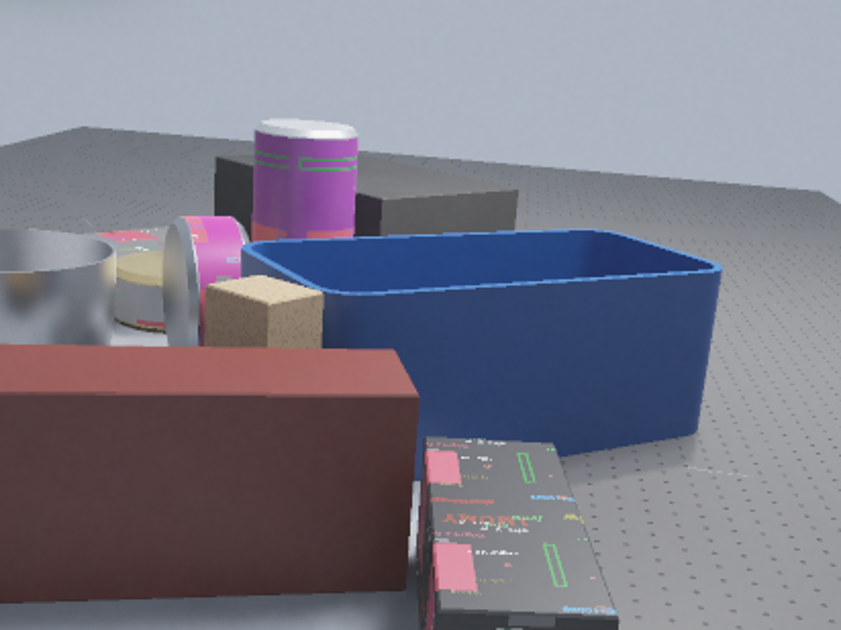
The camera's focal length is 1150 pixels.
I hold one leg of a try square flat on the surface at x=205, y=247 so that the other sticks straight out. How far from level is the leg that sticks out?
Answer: About 50 degrees.
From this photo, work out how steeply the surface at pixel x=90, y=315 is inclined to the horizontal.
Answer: About 86 degrees.
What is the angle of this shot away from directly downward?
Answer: About 75 degrees.
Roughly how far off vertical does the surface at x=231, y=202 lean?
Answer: About 0 degrees.
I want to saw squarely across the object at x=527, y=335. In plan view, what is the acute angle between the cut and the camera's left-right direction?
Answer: About 59 degrees.
